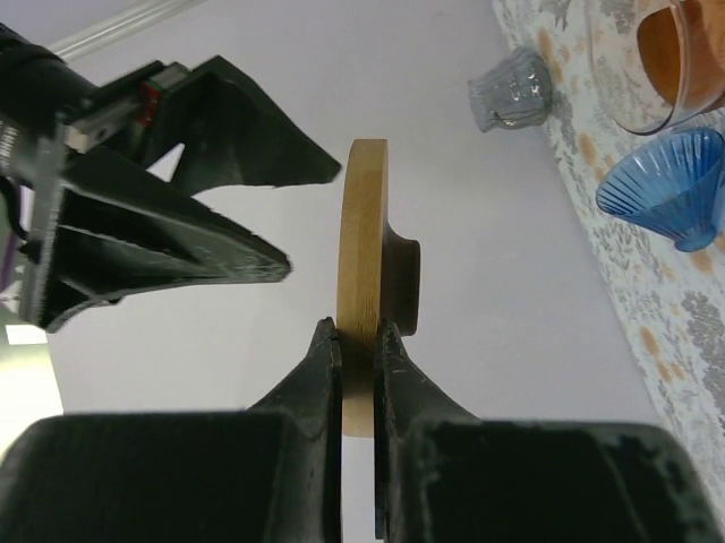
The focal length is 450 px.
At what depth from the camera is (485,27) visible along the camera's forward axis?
71.0cm

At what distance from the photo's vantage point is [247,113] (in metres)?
0.221

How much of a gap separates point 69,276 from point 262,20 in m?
0.746

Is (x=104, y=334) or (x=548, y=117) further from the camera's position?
(x=104, y=334)

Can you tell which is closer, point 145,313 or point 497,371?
point 497,371

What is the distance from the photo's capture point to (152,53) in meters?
0.795

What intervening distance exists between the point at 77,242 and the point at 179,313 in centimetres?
61.1

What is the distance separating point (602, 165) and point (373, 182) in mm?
492

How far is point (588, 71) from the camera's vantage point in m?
0.483

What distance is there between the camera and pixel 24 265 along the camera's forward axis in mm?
171

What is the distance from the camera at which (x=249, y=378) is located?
2.359ft

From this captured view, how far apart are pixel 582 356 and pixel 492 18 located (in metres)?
0.550

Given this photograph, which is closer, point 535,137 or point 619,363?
point 619,363

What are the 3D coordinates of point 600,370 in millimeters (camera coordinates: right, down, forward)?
(339, 143, 645)

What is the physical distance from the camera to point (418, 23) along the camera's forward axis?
0.729m

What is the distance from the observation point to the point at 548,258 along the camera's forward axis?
668mm

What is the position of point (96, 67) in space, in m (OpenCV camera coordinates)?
(-0.502, -0.379, 0.809)
